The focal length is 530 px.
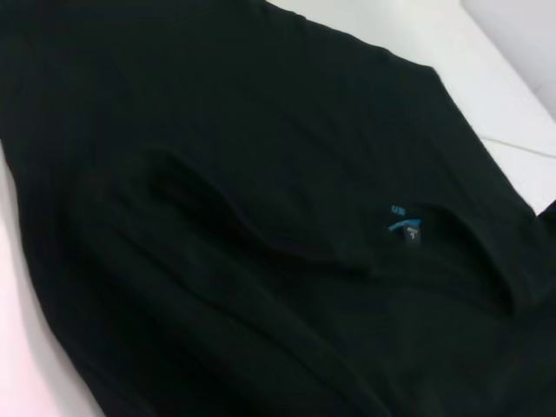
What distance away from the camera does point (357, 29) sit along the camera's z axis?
56.9cm

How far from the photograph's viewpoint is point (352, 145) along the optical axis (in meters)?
0.402

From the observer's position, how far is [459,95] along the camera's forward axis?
25.17 inches

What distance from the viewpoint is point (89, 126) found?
0.858ft

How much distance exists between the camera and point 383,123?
458mm

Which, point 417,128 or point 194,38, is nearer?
point 194,38

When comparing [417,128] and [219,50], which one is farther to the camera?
[417,128]

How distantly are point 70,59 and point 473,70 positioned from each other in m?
0.608

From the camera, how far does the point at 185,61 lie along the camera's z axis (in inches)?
13.59

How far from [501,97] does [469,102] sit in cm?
12.8

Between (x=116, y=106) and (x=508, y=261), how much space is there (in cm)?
31.1

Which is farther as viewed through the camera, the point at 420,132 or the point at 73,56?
the point at 420,132

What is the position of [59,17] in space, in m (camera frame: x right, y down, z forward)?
(-0.119, -0.108, 0.298)

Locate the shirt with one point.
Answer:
(261, 218)

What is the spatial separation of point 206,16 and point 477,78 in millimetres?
470

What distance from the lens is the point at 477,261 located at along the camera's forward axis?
15.43 inches

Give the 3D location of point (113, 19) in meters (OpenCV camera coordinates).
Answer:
(-0.096, -0.116, 0.324)

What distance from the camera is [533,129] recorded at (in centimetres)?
73.5
